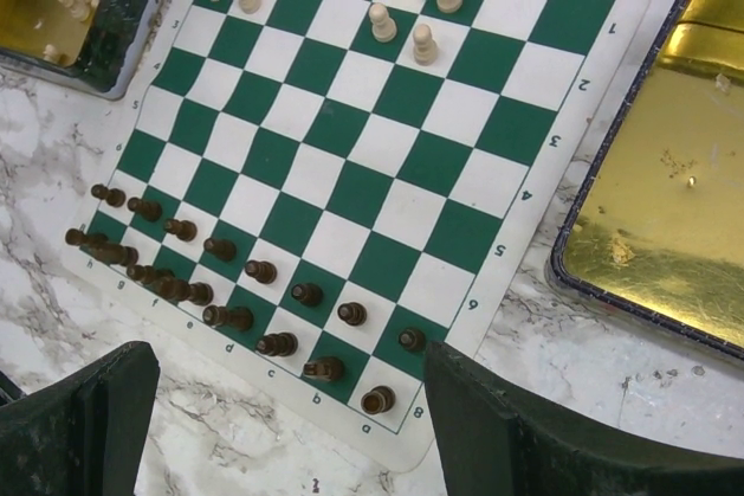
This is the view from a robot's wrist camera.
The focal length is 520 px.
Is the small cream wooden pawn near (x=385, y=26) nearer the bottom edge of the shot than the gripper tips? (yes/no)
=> No.
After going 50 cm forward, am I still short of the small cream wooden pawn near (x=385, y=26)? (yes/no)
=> No
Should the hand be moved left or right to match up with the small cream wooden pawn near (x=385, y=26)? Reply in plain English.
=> It's right for the small cream wooden pawn near (x=385, y=26).
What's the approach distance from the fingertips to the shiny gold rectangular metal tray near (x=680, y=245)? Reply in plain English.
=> 11.4 cm more.
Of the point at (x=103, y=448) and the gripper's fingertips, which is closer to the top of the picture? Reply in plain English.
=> The gripper's fingertips are nearer the top of the picture than the point at (x=103, y=448).
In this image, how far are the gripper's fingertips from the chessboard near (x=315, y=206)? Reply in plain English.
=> About 22.3 cm from the chessboard near (x=315, y=206).
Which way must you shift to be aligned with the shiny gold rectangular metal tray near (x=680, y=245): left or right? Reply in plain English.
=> Right, no doubt.
